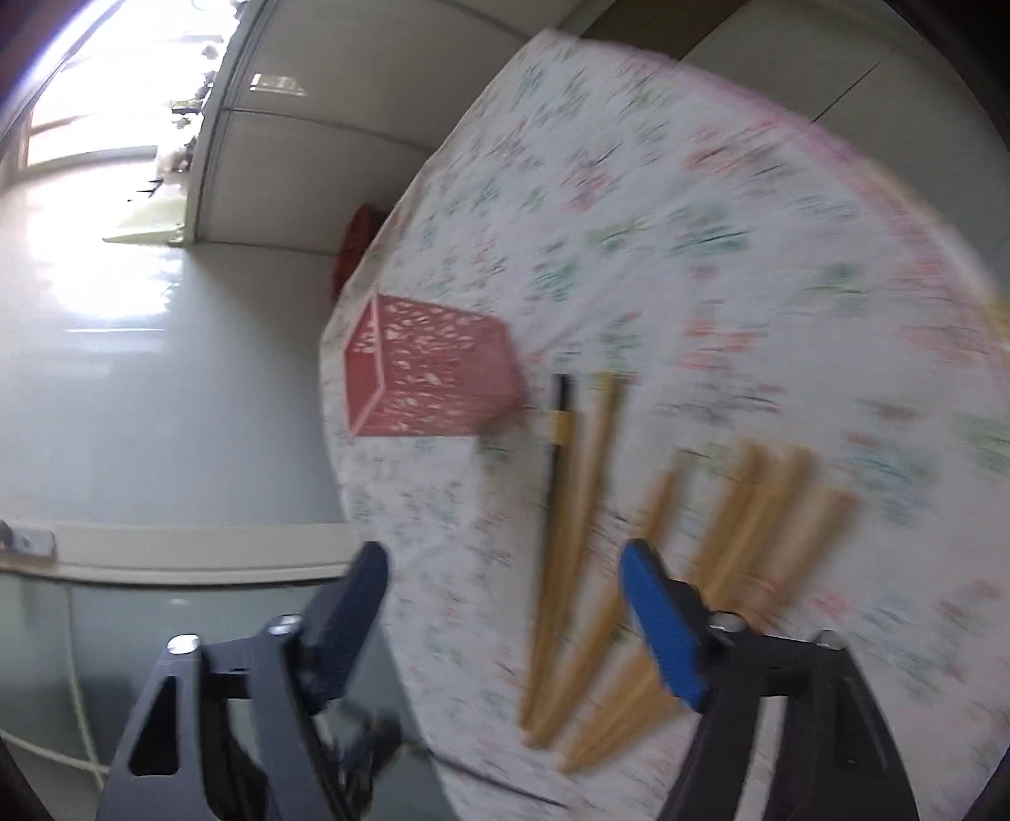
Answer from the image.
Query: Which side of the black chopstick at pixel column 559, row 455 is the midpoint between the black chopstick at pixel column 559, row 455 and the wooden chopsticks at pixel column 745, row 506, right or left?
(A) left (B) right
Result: (B)
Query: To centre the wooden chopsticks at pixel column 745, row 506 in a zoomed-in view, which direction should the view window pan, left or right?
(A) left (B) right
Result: (B)
